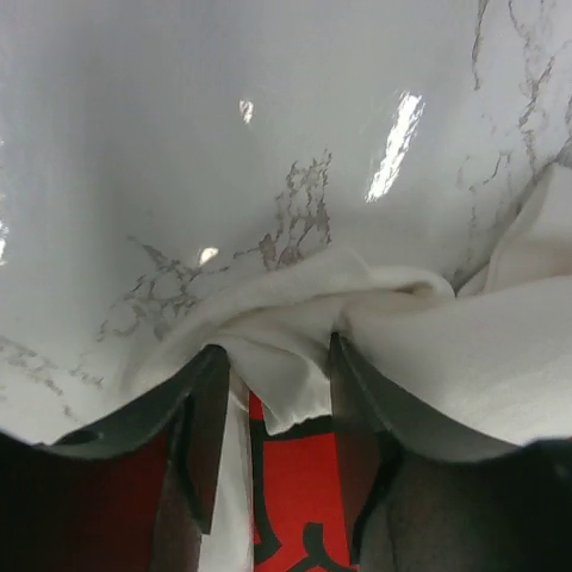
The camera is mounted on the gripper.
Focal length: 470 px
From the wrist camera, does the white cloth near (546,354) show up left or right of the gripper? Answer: Easy: right.
